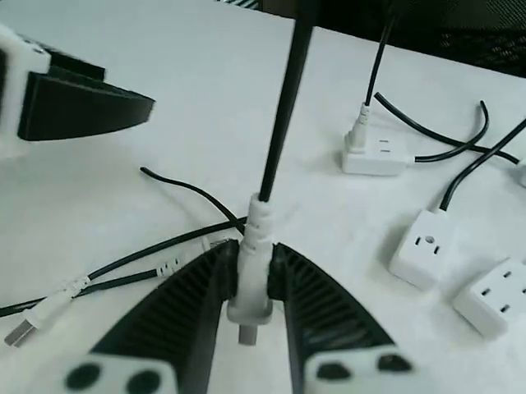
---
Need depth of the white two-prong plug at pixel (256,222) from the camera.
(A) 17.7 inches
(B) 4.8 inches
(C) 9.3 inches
B
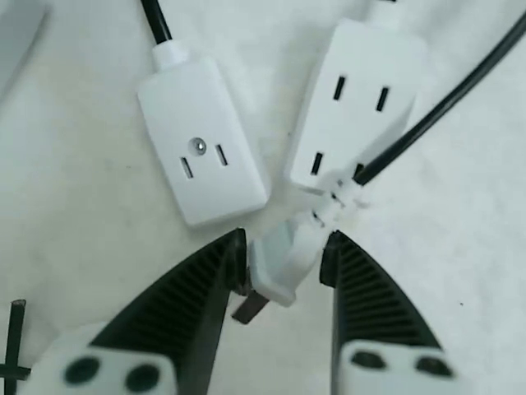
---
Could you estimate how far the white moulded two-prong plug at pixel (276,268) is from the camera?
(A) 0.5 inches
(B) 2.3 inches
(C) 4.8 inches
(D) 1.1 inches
C
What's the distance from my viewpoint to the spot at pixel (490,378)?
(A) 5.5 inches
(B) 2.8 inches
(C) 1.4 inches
A
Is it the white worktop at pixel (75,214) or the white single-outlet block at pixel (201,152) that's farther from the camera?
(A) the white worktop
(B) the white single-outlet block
A
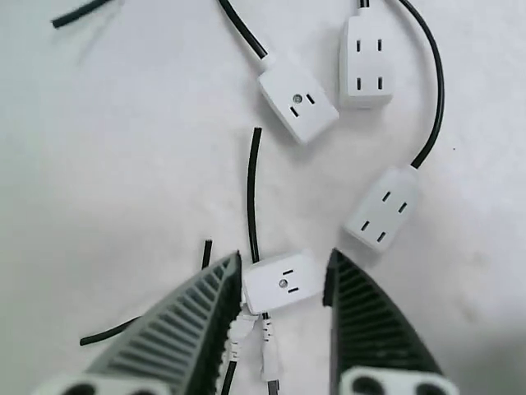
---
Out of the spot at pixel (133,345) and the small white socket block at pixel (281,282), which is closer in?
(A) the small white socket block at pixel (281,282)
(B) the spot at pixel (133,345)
B
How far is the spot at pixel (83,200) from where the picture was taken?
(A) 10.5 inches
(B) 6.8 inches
A
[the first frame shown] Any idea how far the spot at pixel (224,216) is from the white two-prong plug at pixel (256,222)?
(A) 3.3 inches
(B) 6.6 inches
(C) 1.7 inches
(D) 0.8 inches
B
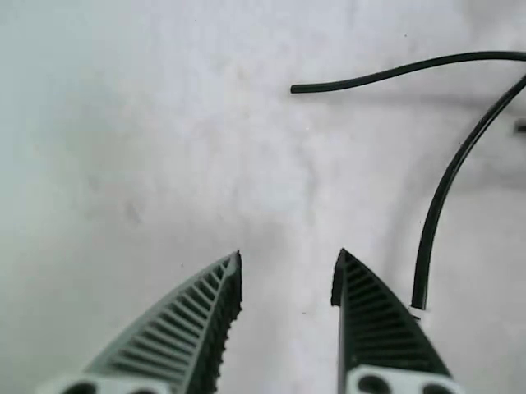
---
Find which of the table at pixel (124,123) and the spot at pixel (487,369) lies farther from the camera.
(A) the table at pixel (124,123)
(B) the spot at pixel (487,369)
A
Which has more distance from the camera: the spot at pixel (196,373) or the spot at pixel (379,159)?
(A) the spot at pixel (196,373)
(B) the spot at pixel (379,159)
B
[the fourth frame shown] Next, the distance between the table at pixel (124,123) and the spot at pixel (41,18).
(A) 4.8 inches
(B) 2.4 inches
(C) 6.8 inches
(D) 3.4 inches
D
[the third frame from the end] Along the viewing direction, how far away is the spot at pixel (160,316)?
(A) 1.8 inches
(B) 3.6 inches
B
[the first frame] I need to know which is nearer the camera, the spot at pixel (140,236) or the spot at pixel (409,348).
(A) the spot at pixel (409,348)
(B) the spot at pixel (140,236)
A
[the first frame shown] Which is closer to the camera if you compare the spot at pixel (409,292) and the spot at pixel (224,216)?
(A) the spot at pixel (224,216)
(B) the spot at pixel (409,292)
B
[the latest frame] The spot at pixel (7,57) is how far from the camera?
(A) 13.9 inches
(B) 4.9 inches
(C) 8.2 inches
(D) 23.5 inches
C
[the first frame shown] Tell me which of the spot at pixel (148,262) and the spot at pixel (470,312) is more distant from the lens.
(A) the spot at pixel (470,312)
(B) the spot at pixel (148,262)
B
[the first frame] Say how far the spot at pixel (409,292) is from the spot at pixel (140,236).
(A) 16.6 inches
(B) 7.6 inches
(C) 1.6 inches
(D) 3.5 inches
B
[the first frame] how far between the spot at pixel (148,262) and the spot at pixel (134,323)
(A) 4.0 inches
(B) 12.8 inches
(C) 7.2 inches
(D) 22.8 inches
C
